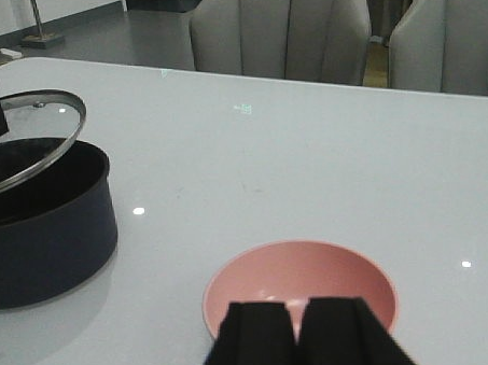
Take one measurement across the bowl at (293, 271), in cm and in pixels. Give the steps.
Real span ~ 13.1 cm
Edges: (205, 290), (393, 285)
Span in the image = sqrt((393 - 205)**2 + (290 - 285)**2) = 188 px
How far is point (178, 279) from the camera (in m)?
0.475
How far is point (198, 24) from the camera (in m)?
1.366
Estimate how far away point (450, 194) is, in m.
0.599
